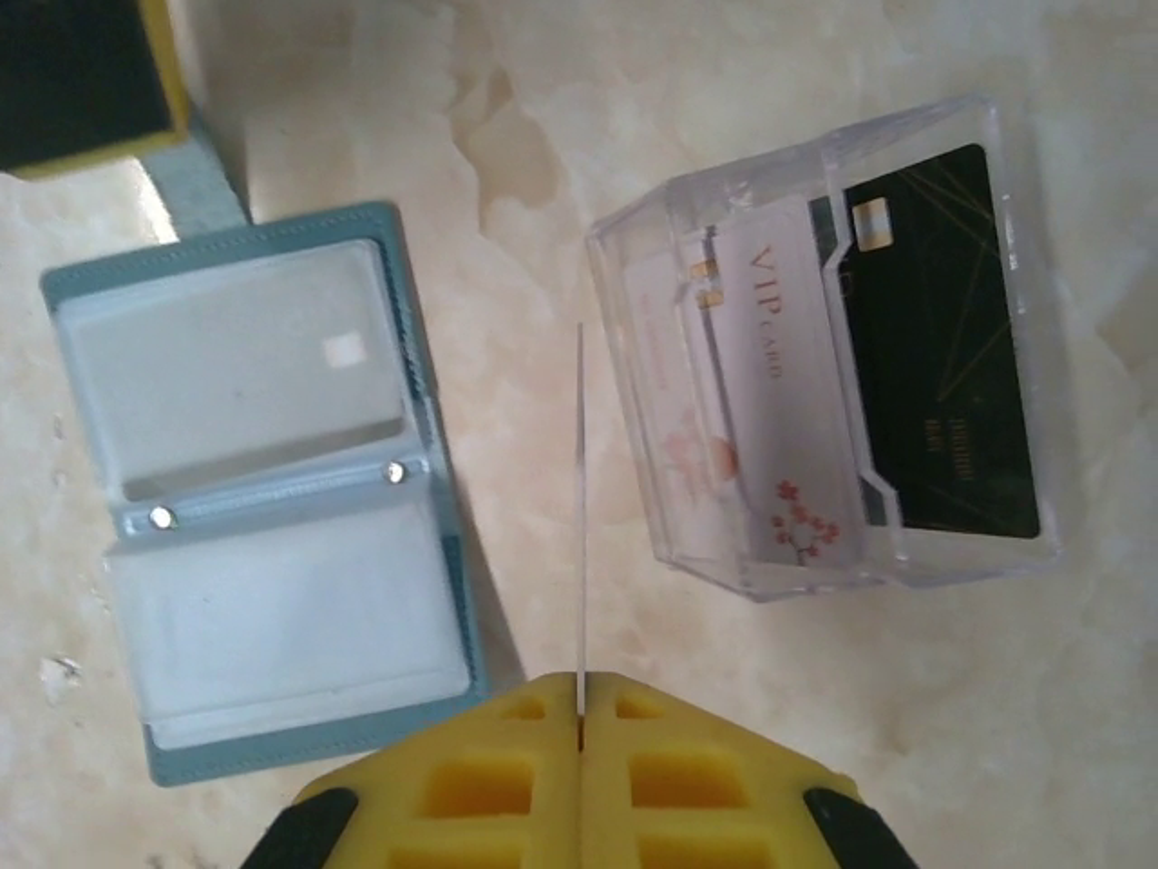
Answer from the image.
The black card length? Reply in plain English.
Probably 8.0 centimeters.
To pick up the black card, how wide is it across? Reply in plain English.
That'd be about 3.3 centimeters.
Please give distance of the wallet located at [274, 362] from the table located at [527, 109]. Reply in plain English.
About 10.3 centimeters, straight-line.
Need the closer of the table and the black card to the camera. Reply in plain English.
The black card, I think.
The wallet is how far from the camera? Reply in plain English.
That's 20.3 centimeters.
